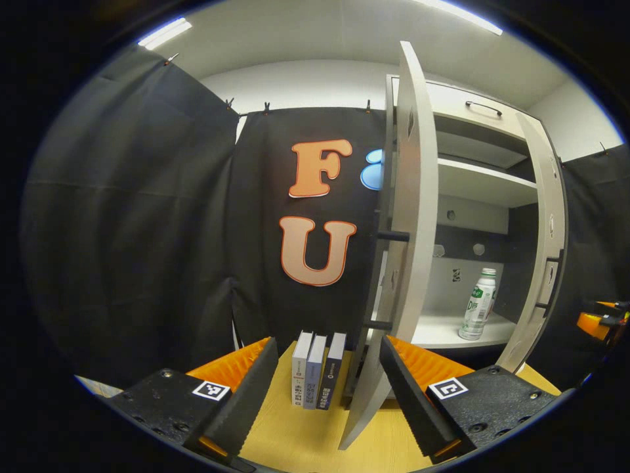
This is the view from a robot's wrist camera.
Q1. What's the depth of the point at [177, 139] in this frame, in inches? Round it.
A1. 24 in

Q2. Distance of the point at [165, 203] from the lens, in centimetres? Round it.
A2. 61 cm

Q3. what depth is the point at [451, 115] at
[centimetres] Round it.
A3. 36 cm

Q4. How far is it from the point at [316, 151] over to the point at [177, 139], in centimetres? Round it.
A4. 64 cm

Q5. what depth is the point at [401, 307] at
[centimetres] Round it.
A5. 16 cm

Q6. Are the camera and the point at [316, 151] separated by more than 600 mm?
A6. yes

